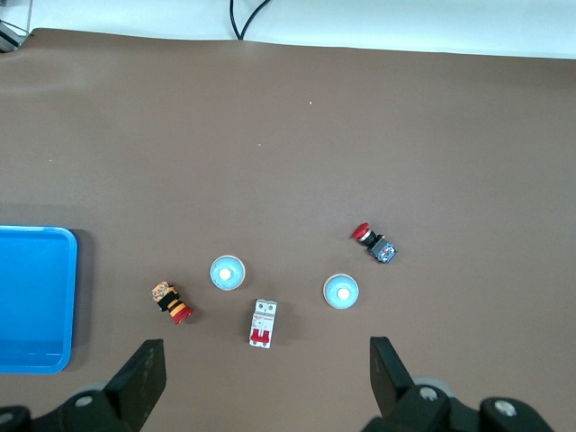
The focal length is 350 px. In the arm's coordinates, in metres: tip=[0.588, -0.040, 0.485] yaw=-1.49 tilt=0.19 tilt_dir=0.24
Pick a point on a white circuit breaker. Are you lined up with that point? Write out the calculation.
White circuit breaker: at (265, 314)
Going straight down, the gripper lands at: (290, 268)
Offset right in the picture ≈ -0.044 m
Offset up in the picture ≈ -0.074 m
Picture right, in the arm's axes = (cos(yaw), sin(yaw)) = (cos(-1.49), sin(-1.49)) = (0.081, -0.997)
Picture up, in the arm's axes = (-sin(yaw), cos(yaw)) = (0.997, 0.081)
Move = offset right × picture right + offset up × picture up = -0.044 × (0.081, -0.997) + (-0.074) × (0.997, 0.081) = (-0.077, 0.038) m
Target = tip + move = (0.588, -0.040) + (-0.077, 0.038) = (0.511, -0.002) m
Distance to move = √((-0.077)² + 0.038²) = 0.086 m
Lined up (within 0.02 m)? 0.086 ≥ 0.02, so no
